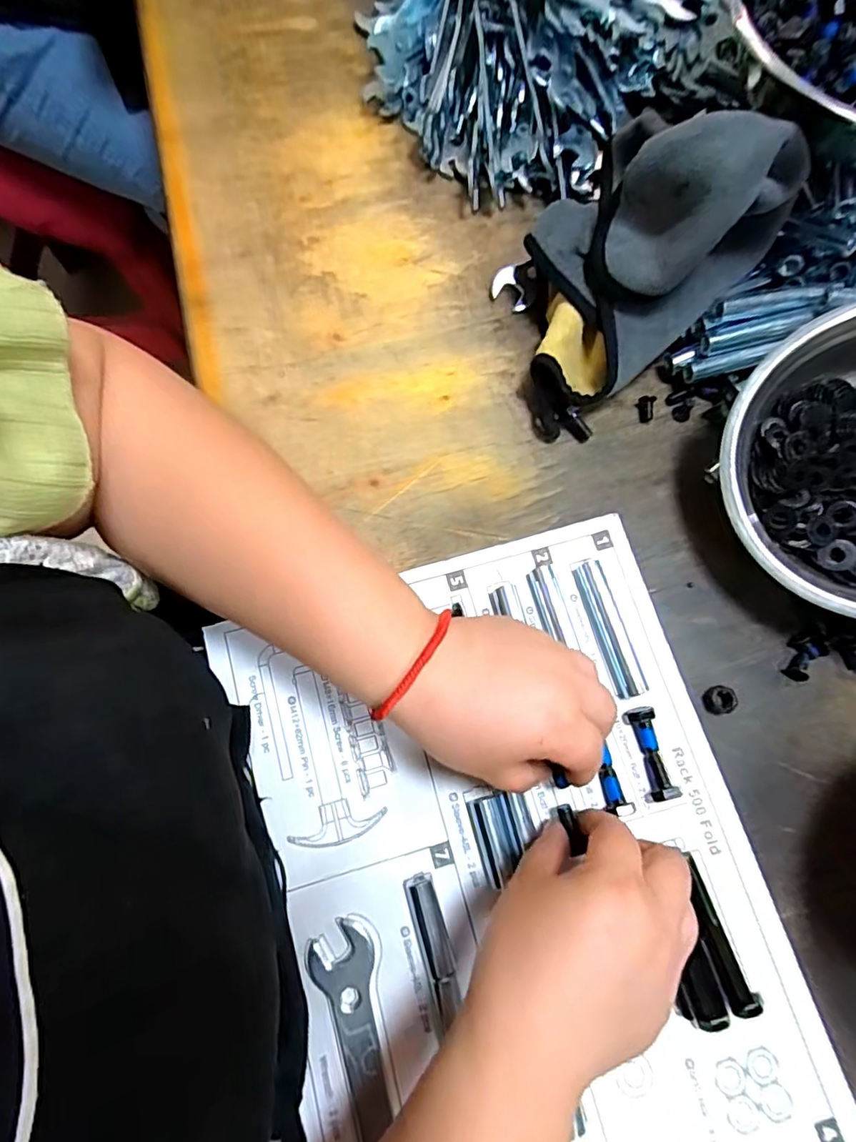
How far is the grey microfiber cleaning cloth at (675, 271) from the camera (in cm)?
37.4
